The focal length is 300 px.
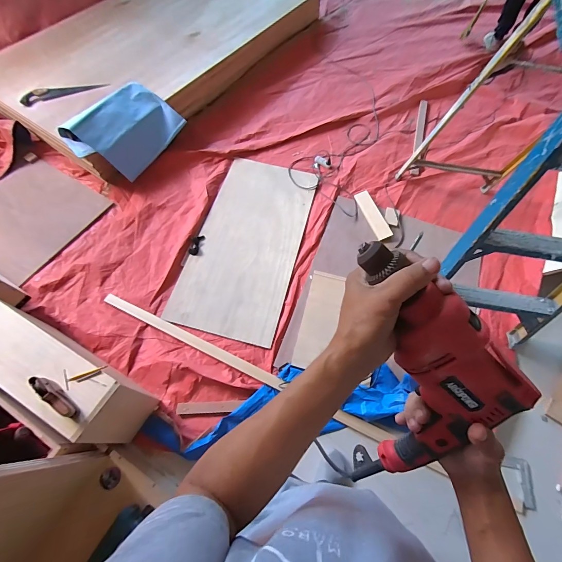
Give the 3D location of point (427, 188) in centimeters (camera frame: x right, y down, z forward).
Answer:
(87.0, -54.9, 177.3)

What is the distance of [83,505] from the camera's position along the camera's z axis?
103.9 cm

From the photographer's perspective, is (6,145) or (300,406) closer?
(300,406)

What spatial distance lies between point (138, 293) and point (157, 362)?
377mm

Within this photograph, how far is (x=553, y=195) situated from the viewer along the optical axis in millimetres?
1783

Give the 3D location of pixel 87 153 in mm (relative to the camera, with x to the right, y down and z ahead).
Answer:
(-1026, -676, 1585)

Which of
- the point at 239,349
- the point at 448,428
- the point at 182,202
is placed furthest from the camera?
the point at 182,202

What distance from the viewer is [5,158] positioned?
171.7 centimetres

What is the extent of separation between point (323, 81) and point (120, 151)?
1.467 metres

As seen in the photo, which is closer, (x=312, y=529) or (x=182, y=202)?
(x=312, y=529)

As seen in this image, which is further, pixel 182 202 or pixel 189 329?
pixel 182 202

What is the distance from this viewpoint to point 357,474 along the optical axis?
1.345 feet

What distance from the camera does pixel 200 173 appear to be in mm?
1775

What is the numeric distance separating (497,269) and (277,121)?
1.590m

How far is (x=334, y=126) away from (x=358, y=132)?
16.1cm

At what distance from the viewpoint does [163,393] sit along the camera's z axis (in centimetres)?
128.6

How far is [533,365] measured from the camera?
1391mm

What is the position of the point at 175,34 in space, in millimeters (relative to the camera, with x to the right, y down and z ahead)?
(-715, -1667, 2016)

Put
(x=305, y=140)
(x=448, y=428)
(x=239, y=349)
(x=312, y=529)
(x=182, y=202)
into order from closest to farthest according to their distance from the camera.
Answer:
(x=312, y=529) < (x=448, y=428) < (x=239, y=349) < (x=182, y=202) < (x=305, y=140)

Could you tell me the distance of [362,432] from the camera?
1188mm

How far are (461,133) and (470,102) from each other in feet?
0.705

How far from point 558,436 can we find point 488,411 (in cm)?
146.4

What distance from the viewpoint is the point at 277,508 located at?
1.444 feet
